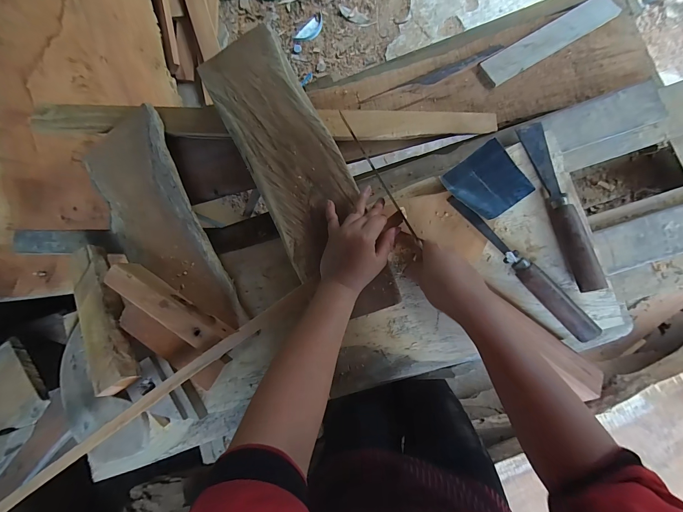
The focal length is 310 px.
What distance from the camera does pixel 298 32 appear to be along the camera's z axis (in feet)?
4.301

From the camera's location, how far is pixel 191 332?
44.2cm

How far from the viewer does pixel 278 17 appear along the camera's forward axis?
133.1cm

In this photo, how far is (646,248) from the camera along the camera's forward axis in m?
0.452

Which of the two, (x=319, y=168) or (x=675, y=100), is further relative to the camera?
(x=675, y=100)

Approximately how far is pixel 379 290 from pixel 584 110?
17.23 inches

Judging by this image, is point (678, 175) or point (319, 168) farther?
point (678, 175)

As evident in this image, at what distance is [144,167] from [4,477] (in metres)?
1.152

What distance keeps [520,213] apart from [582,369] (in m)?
0.227

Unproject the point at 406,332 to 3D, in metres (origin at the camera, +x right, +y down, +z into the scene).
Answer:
(0.097, 0.116, 0.461)

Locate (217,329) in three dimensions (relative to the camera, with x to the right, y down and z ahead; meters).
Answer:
(-0.184, 0.109, 0.455)

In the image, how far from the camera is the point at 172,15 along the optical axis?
122.7 centimetres

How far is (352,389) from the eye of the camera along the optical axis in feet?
1.551

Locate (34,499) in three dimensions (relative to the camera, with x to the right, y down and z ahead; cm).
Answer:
(-129.4, 102.9, 129.4)

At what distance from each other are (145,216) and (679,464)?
1.326 m

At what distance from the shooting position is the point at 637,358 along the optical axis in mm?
1031

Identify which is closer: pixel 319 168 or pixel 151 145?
pixel 319 168

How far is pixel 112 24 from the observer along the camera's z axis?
3.348ft

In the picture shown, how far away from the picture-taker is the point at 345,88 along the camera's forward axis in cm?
55.3

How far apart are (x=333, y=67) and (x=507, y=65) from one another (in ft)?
3.084

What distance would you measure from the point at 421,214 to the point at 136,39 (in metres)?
1.278
